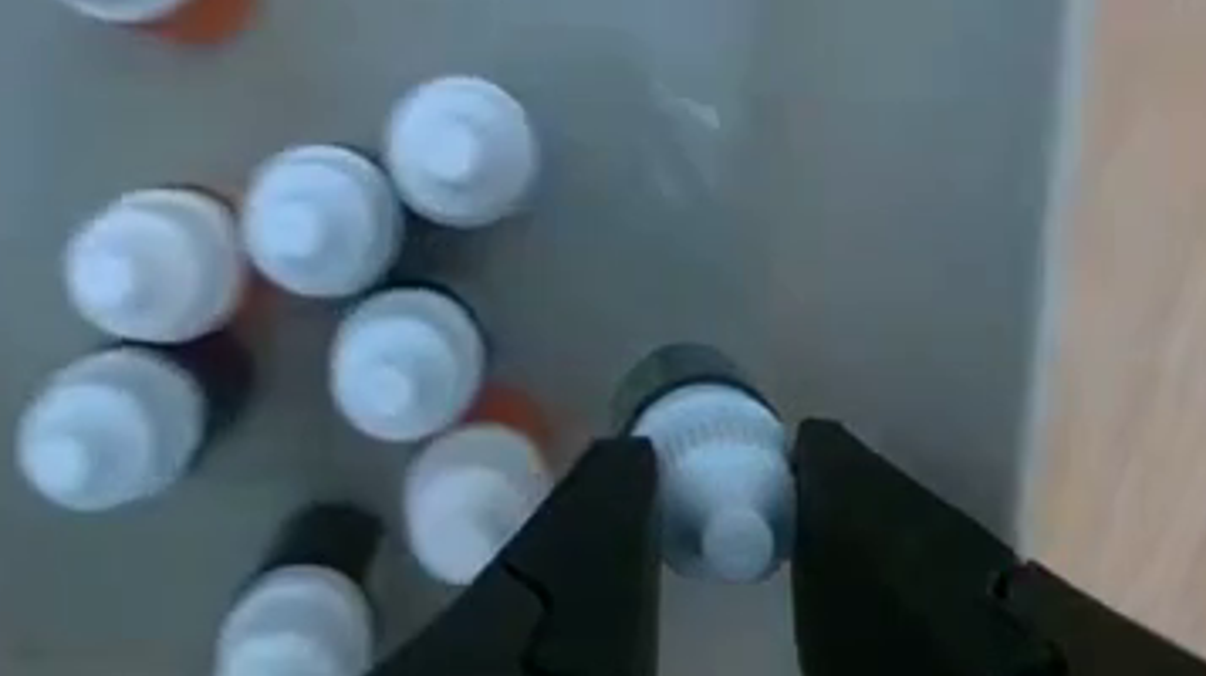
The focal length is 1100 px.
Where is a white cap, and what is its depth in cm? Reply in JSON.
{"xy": [319, 218], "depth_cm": 12.7}
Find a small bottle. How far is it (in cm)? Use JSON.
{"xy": [461, 153], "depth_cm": 12.6}
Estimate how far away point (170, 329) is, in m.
0.132
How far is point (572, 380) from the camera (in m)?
0.139
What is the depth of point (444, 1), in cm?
13.6
